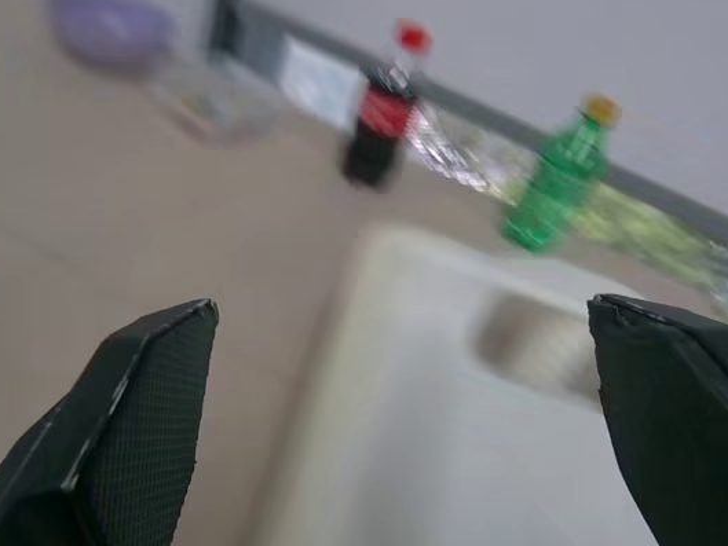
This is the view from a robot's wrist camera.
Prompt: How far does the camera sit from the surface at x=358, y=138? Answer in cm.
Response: Roughly 52.5 centimeters

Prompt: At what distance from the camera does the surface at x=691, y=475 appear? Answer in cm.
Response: Roughly 7.0 centimeters

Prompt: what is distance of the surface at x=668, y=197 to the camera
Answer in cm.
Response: Roughly 76.6 centimeters

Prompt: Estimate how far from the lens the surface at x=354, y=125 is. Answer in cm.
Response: Roughly 52.6 centimeters

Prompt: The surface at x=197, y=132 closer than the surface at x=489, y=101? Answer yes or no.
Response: Yes

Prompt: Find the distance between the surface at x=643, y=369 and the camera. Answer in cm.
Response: Roughly 8.2 centimeters

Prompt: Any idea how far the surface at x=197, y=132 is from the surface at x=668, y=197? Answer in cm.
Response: Roughly 64.1 centimeters

